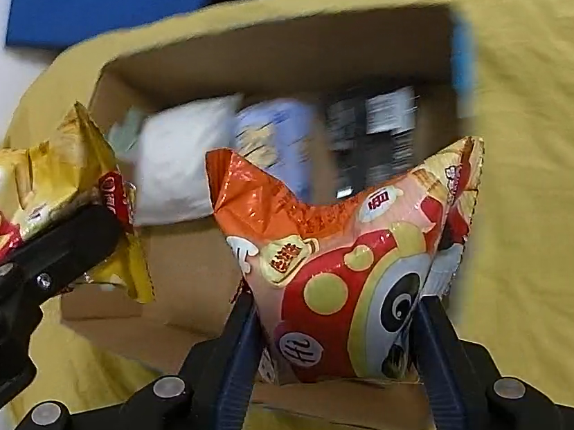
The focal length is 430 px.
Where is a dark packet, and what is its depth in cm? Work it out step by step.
Pixel: (376, 122)
Endpoints: (328, 145), (412, 137)
Size in pixels = sqrt((412 - 328)**2 + (145 - 137)**2) = 84 px
Physical size ~ 7.0 cm
Distance = focal length * physical size / size in pixels = 430 * 7.0 / 84 = 35.8 cm
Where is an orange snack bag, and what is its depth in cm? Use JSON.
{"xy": [348, 274], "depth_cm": 9.8}
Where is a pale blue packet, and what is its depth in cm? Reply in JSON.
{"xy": [272, 135], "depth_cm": 36.4}
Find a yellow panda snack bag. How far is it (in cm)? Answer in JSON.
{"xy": [30, 204], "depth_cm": 12.5}
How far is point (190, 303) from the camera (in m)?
0.397
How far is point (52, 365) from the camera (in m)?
0.464
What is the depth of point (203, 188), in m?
0.357
